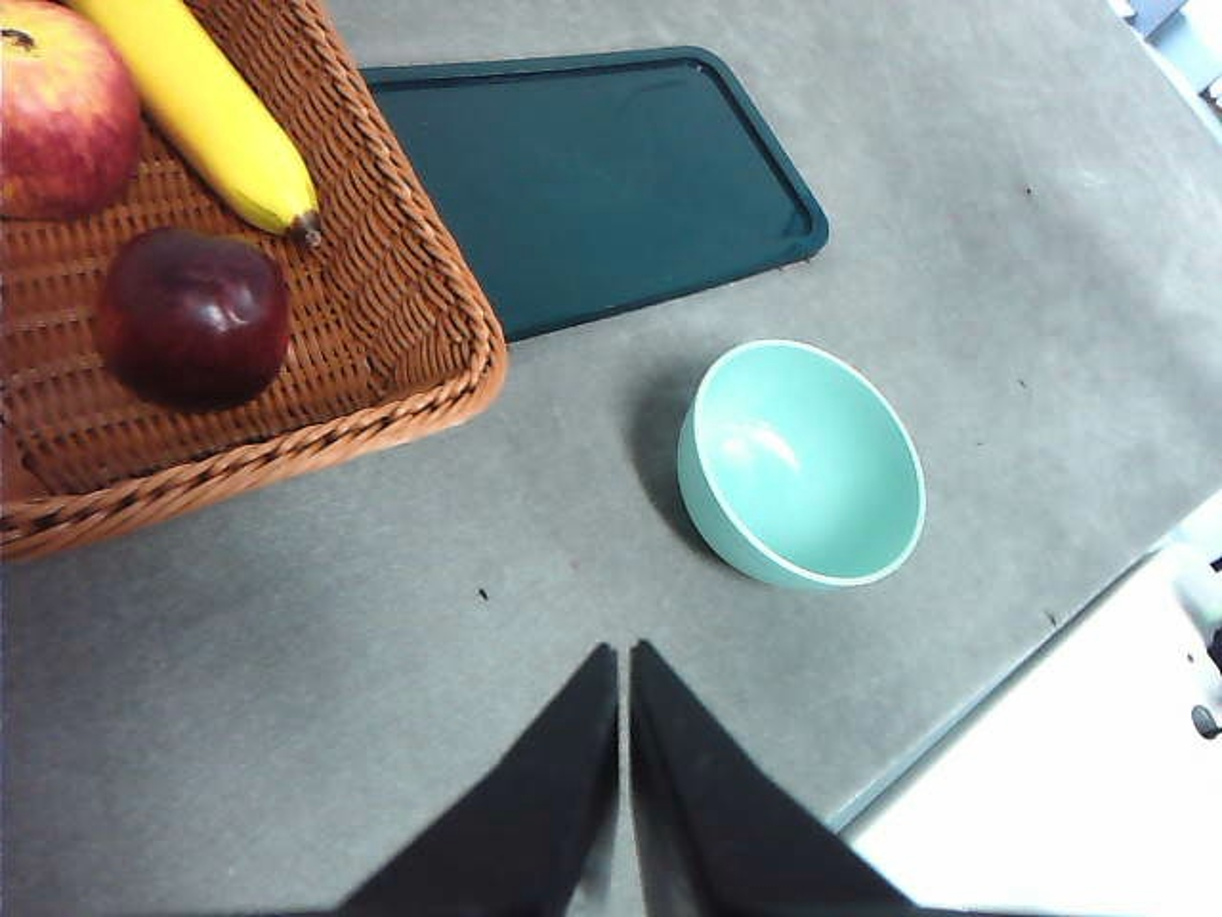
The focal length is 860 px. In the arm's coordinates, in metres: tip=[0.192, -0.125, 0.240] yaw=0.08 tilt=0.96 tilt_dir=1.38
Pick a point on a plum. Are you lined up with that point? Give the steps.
Plum: pixel (191, 316)
Going straight down, the gripper lands at: (403, 868)
Offset right in the image ≈ -0.099 m
Offset up in the image ≈ 0.147 m
Image right, in the arm's axes = (cos(yaw), sin(yaw)) = (cos(0.08), sin(0.08)) = (0.997, 0.080)
Image up, in the arm's axes = (-sin(yaw), cos(yaw)) = (-0.080, 0.997)
Move = offset right × image right + offset up × image up = -0.099 × (0.997, 0.080) + 0.147 × (-0.080, 0.997) = (-0.110, 0.139) m
Target = tip + move = (0.192, -0.125) + (-0.110, 0.139) = (0.082, 0.014) m
Distance to move = √((-0.110)² + 0.139²) = 0.177 m
Lined up (within 0.02 m)? 0.177 ≥ 0.02, so no
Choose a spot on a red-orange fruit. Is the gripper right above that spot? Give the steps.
Red-orange fruit: pixel (63, 107)
Going straight down, the gripper lands at: (403, 868)
Offset right in the image ≈ -0.155 m
Offset up in the image ≈ 0.217 m
Image right, in the arm's axes = (cos(yaw), sin(yaw)) = (cos(0.08), sin(0.08)) = (0.997, 0.080)
Image up, in the arm's axes = (-sin(yaw), cos(yaw)) = (-0.080, 0.997)
Move = offset right × image right + offset up × image up = -0.155 × (0.997, 0.080) + 0.217 × (-0.080, 0.997) = (-0.172, 0.204) m
Target = tip + move = (0.192, -0.125) + (-0.172, 0.204) = (0.020, 0.079) m
Distance to move = √((-0.172)² + 0.204²) = 0.267 m
Lined up (within 0.02 m)? 0.267 ≥ 0.02, so no
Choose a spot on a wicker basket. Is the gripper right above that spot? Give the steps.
Wicker basket: pixel (413, 287)
Going straight down, the gripper lands at: (403, 868)
Offset right in the image ≈ -0.032 m
Offset up in the image ≈ 0.205 m
Image right, in the arm's axes = (cos(yaw), sin(yaw)) = (cos(0.08), sin(0.08)) = (0.997, 0.080)
Image up, in the arm's axes = (-sin(yaw), cos(yaw)) = (-0.080, 0.997)
Move = offset right × image right + offset up × image up = -0.032 × (0.997, 0.080) + 0.205 × (-0.080, 0.997) = (-0.048, 0.202) m
Target = tip + move = (0.192, -0.125) + (-0.048, 0.202) = (0.144, 0.077) m
Distance to move = √((-0.048)² + 0.202²) = 0.208 m
Lined up (within 0.02 m)? 0.208 ≥ 0.02, so no
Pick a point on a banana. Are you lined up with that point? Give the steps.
Banana: pixel (207, 113)
Going straight down, the gripper lands at: (403, 868)
Offset right in the image ≈ -0.119 m
Offset up in the image ≈ 0.256 m
Image right, in the arm's axes = (cos(yaw), sin(yaw)) = (cos(0.08), sin(0.08)) = (0.997, 0.080)
Image up, in the arm's axes = (-sin(yaw), cos(yaw)) = (-0.080, 0.997)
Move = offset right × image right + offset up × image up = -0.119 × (0.997, 0.080) + 0.256 × (-0.080, 0.997) = (-0.139, 0.246) m
Target = tip + move = (0.192, -0.125) + (-0.139, 0.246) = (0.053, 0.121) m
Distance to move = √((-0.139)² + 0.246²) = 0.283 m
Lined up (within 0.02 m)? 0.283 ≥ 0.02, so no
